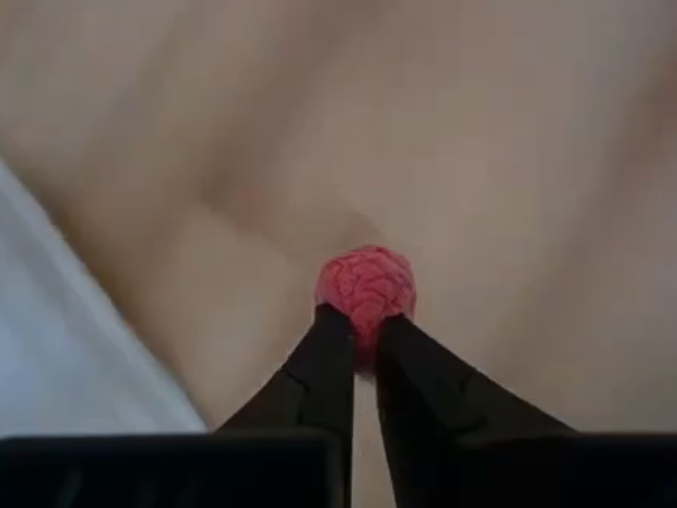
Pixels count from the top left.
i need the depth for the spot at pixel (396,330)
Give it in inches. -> approximately 3.7 inches
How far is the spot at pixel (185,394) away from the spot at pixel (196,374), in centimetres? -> approximately 0.8 centimetres
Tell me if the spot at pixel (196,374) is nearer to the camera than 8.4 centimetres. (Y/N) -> N
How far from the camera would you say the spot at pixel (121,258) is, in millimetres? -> approximately 168 millimetres
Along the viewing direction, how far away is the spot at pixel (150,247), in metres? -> approximately 0.170 metres
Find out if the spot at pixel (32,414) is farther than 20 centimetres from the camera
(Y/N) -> N
